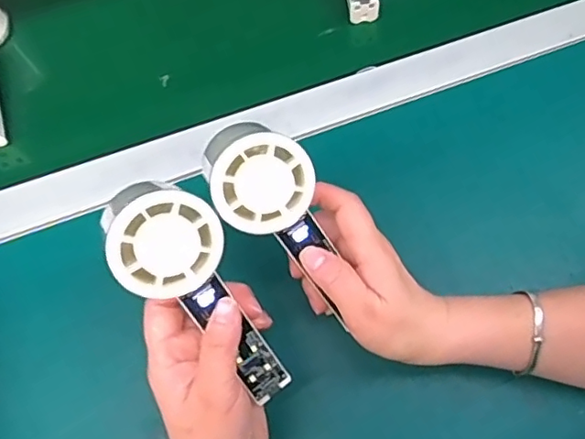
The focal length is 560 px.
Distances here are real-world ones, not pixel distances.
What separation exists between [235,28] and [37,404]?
385mm

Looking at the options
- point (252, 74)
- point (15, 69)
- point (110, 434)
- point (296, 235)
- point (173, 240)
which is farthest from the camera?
point (252, 74)

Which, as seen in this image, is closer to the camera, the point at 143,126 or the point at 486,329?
the point at 486,329

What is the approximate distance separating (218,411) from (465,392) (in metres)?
0.185

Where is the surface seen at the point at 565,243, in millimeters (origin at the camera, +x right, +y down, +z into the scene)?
(220, 20, 423)

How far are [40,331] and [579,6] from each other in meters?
0.524

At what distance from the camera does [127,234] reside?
1.019 feet

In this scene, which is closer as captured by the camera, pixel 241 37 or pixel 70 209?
pixel 70 209

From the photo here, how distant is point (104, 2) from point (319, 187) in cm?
36.2

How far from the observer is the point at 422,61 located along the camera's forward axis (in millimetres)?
498

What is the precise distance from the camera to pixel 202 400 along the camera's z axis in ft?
1.085

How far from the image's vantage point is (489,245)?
0.439m

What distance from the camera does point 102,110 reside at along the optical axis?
611mm

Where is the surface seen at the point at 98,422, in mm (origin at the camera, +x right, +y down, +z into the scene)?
(-132, 141, 430)

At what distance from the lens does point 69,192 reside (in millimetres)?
491

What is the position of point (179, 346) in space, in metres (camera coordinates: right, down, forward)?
(-0.064, 0.075, 0.354)

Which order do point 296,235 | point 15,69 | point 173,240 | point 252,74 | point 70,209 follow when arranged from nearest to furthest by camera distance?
point 173,240, point 296,235, point 70,209, point 15,69, point 252,74

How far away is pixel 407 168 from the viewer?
0.473 m

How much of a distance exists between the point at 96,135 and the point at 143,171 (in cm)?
16.0

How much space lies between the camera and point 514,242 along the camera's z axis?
0.436 m

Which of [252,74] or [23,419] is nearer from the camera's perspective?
[23,419]

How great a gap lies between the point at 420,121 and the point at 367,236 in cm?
18.2

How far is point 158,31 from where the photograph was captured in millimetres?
603
